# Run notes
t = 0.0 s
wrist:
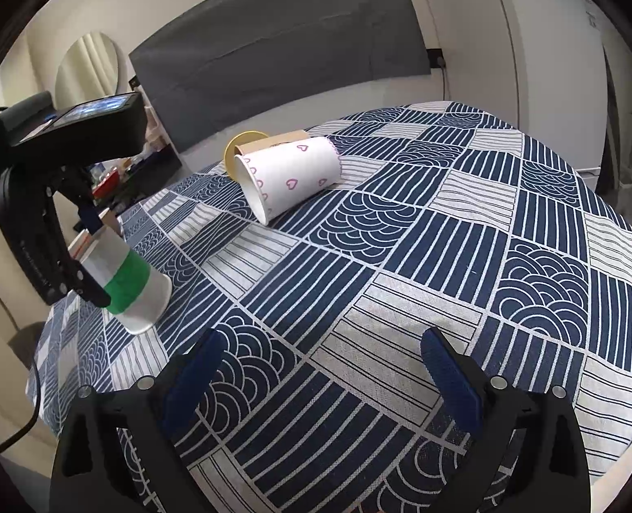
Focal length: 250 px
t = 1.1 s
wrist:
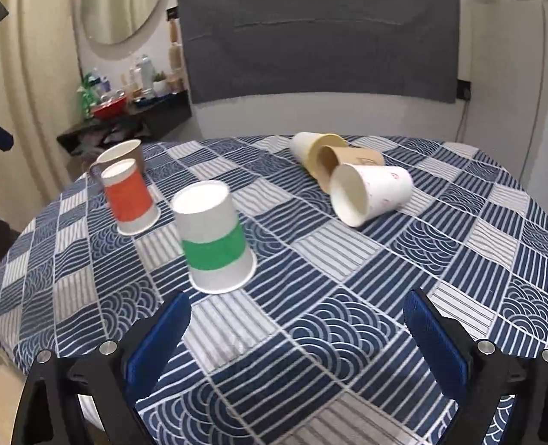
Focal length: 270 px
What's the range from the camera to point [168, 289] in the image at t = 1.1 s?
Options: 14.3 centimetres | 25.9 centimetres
25.9 centimetres

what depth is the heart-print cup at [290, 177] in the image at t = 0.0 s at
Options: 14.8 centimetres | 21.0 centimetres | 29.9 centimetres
21.0 centimetres

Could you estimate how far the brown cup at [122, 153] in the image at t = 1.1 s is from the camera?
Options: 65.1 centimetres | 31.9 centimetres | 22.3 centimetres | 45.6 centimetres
45.6 centimetres

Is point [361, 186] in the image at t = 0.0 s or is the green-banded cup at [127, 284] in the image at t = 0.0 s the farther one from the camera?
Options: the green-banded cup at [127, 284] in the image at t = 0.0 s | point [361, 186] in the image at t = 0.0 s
point [361, 186] in the image at t = 0.0 s

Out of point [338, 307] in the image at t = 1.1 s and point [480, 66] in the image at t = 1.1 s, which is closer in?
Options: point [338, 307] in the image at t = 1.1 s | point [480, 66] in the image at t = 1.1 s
point [338, 307] in the image at t = 1.1 s

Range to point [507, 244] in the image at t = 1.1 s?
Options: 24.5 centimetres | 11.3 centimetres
24.5 centimetres

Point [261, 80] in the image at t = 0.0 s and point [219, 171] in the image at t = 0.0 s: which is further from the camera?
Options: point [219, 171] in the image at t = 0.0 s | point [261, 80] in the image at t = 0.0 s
point [261, 80] in the image at t = 0.0 s

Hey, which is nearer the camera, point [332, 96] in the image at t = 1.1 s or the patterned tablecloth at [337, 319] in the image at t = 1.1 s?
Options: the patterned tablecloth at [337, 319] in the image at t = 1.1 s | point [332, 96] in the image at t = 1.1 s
the patterned tablecloth at [337, 319] in the image at t = 1.1 s

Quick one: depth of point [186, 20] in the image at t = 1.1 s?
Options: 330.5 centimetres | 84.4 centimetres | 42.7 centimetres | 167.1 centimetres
84.4 centimetres

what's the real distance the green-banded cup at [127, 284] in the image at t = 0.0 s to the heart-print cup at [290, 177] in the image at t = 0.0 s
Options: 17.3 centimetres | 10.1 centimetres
17.3 centimetres

